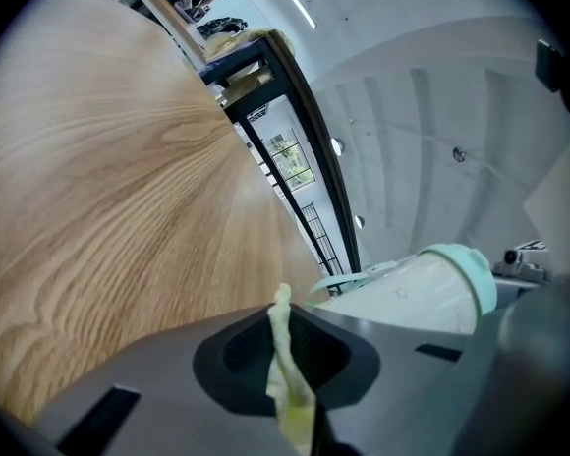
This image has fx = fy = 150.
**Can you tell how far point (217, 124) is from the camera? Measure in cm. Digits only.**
23.9

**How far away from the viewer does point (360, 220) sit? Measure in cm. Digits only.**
556.0

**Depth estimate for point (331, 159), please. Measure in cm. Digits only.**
54.3

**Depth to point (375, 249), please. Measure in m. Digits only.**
5.328

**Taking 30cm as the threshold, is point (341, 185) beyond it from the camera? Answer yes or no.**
Yes.

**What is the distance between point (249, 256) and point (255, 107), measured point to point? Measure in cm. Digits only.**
50.0

